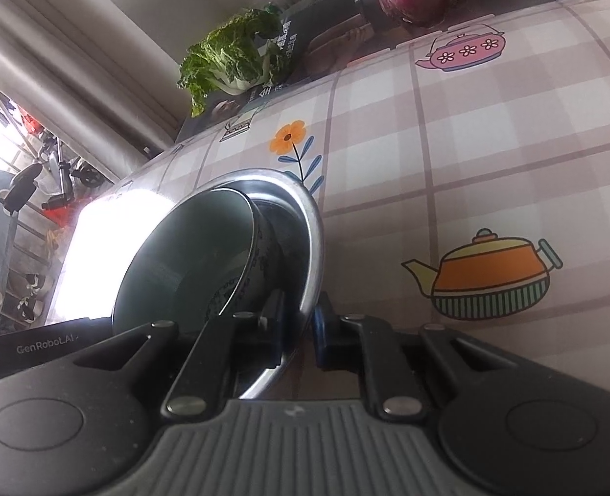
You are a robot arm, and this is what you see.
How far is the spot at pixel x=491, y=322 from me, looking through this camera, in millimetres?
Roughly 149 millimetres.
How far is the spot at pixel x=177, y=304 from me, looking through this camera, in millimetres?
Roughly 197 millimetres.
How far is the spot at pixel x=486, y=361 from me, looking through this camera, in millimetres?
Roughly 73 millimetres.
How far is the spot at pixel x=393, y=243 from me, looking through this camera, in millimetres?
Roughly 197 millimetres.
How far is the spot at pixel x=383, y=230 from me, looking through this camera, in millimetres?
Roughly 204 millimetres.
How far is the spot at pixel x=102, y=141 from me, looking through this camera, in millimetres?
Roughly 1357 millimetres.
